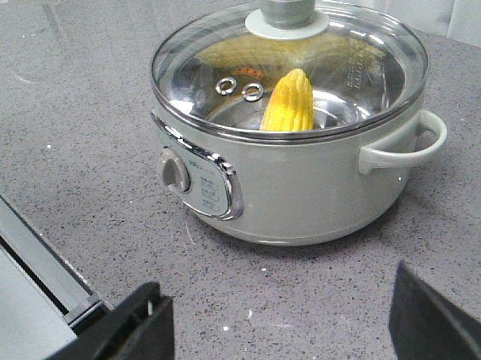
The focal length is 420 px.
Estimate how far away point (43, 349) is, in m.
0.346
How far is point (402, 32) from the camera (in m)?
0.385
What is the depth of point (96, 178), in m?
0.481
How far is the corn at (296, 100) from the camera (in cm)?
43.0
